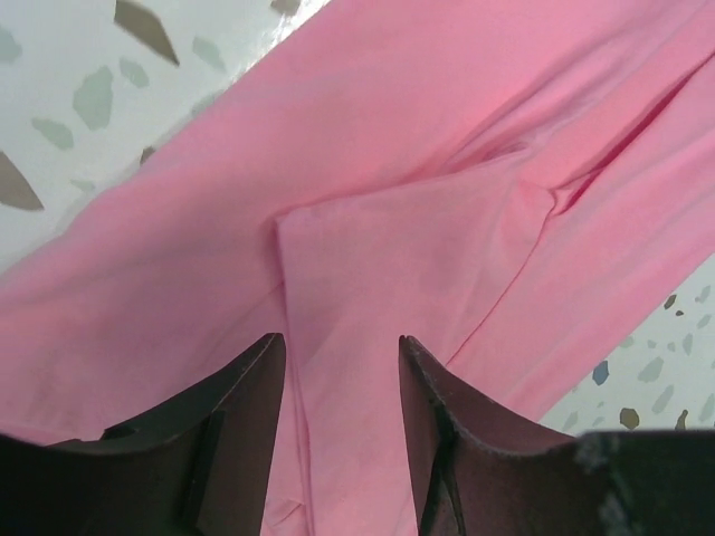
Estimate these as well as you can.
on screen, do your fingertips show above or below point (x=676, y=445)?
In the photo, the fingertips are above point (x=676, y=445).

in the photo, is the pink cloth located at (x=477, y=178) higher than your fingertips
Yes.

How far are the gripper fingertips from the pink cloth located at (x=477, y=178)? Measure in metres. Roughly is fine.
Looks like 0.10 metres.

